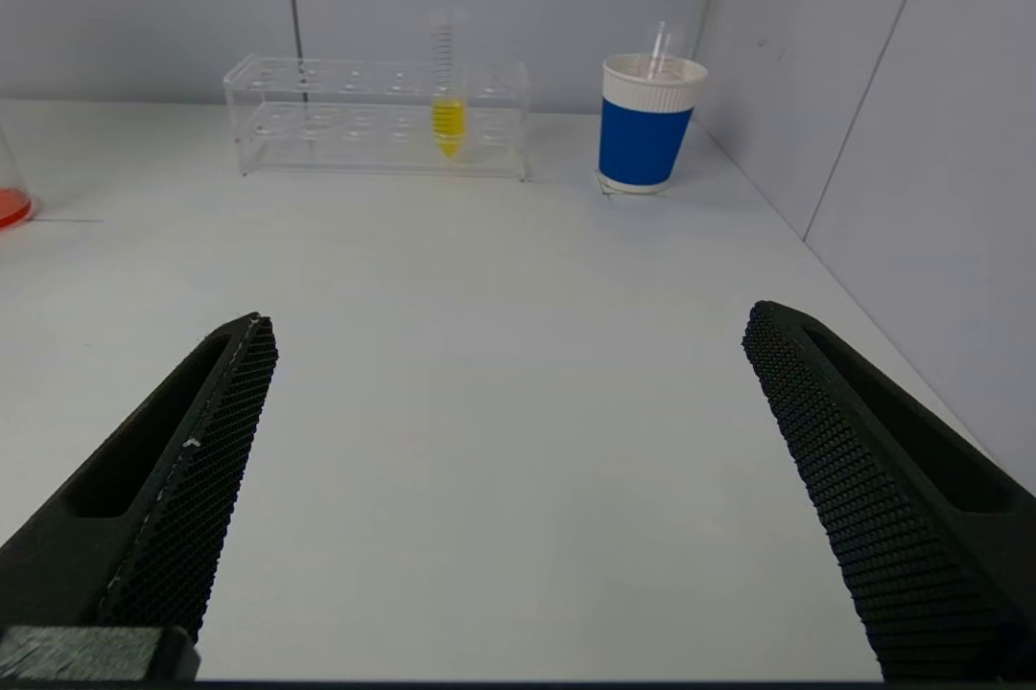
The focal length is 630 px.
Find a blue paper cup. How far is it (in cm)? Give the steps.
Location: (647, 103)
Opposite edges: (648, 193), (654, 79)
Span in the image = √((654 - 648)² + (193 - 79)²) = 114 px
Actual span ≈ 8.9 cm
Distance from the camera = focal length × actual span / span in the image = 630 × 8.9 / 114 = 49.2 cm
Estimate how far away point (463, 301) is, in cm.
37.6
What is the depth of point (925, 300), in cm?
33.2
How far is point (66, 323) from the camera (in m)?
0.348
